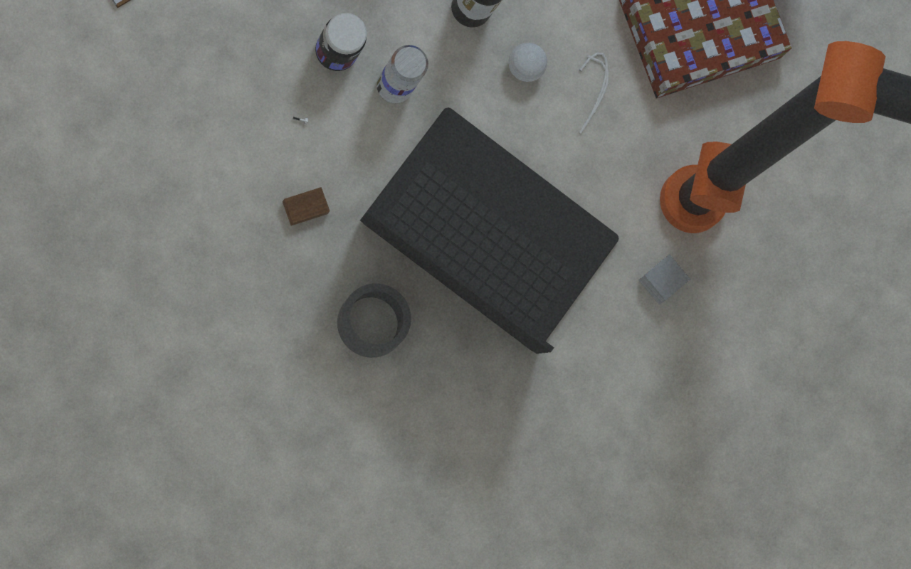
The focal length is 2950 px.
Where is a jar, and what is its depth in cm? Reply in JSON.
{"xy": [341, 42], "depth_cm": 416.7}
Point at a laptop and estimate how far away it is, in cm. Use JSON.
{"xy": [490, 230], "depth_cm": 425.1}
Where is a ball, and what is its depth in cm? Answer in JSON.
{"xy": [527, 62], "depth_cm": 426.4}
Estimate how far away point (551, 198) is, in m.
4.277
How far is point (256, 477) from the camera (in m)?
4.131
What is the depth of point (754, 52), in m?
4.327
